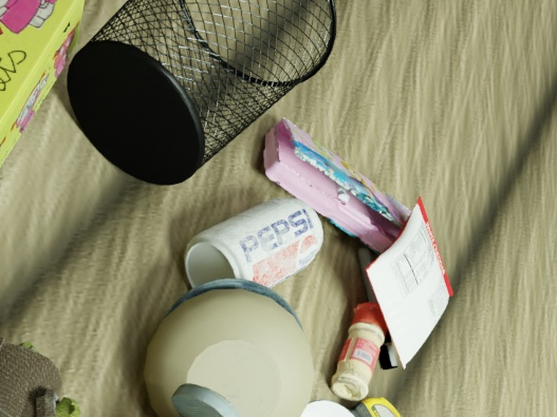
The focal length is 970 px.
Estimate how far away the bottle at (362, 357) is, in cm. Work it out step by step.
Opposite edges: (375, 303), (344, 400)
Real span: about 10.9 cm
Span in the image = sqrt((375 - 344)^2 + (400 - 303)^2) = 102 px
Depth = focal length * real span / span in the image = 970 * 10.9 / 102 = 103.7 cm
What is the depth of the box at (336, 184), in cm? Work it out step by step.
Opposite edges: (264, 138), (397, 236)
Real span: about 18.3 cm
Span in the image = sqrt((397 - 264)^2 + (236 - 138)^2) = 165 px
Depth = focal length * real span / span in the image = 970 * 18.3 / 165 = 107.6 cm
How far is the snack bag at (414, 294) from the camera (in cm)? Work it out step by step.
Opposite edges: (421, 199), (384, 366)
Real span: about 18.6 cm
Span in the image = sqrt((421 - 384)^2 + (366 - 199)^2) = 171 px
Depth = focal length * real span / span in the image = 970 * 18.6 / 171 = 105.5 cm
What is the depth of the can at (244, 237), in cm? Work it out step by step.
Opposite edges: (188, 280), (321, 220)
Real span: about 14.3 cm
Span in the image = sqrt((321 - 188)^2 + (280 - 220)^2) = 146 px
Depth = focal length * real span / span in the image = 970 * 14.3 / 146 = 95.0 cm
